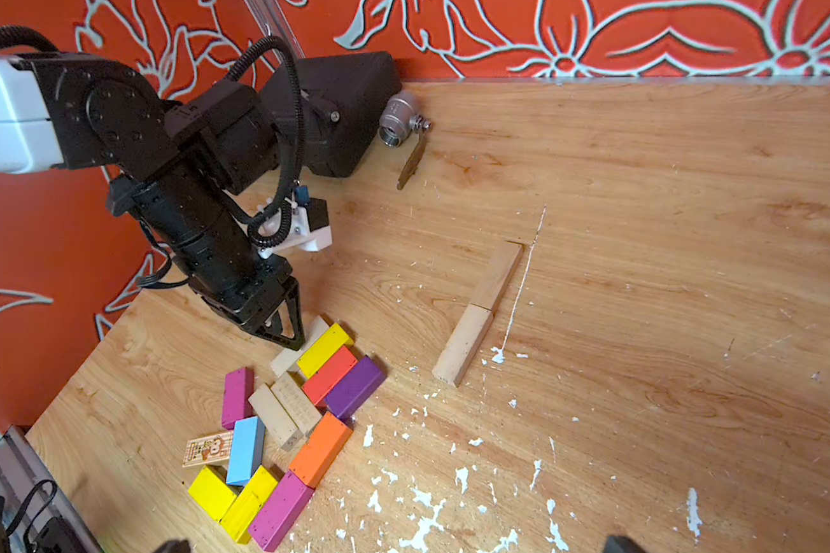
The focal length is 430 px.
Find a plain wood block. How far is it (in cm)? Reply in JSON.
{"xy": [476, 318], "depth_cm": 41.0}
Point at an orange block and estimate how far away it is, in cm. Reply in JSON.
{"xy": [310, 464], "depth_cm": 39.7}
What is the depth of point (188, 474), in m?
0.460
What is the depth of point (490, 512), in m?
0.335
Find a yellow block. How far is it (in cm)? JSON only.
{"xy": [251, 498], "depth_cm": 40.1}
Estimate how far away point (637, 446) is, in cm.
32.1
